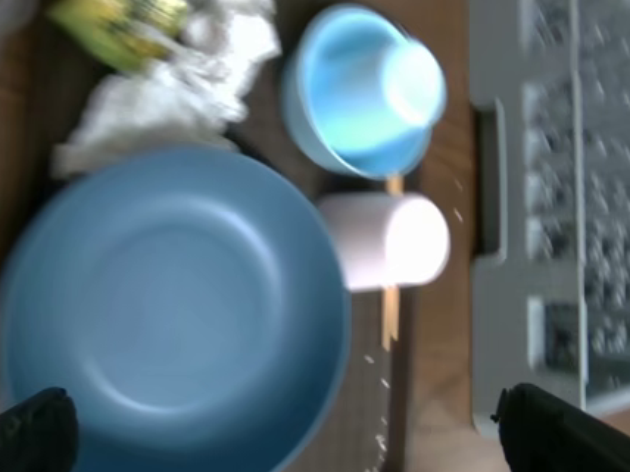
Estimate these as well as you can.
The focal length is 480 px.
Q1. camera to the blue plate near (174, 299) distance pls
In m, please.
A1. 0.303 m

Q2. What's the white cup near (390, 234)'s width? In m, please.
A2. 0.076 m

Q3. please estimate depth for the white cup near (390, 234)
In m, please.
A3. 0.299 m

